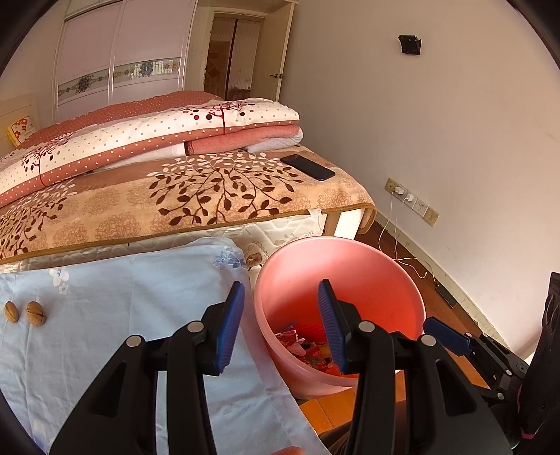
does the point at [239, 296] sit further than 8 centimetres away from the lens Yes.
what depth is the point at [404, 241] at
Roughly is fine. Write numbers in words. One hundred twenty centimetres.
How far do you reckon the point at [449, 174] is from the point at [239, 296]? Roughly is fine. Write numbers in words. One hundred twenty-six centimetres.
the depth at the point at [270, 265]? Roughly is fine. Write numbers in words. Twenty-seven centimetres.
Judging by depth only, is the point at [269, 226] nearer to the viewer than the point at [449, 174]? Yes.
